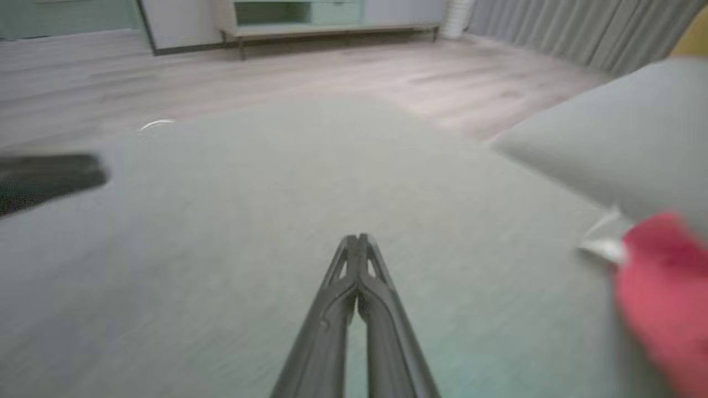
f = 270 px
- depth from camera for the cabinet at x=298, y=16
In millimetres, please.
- around 1911mm
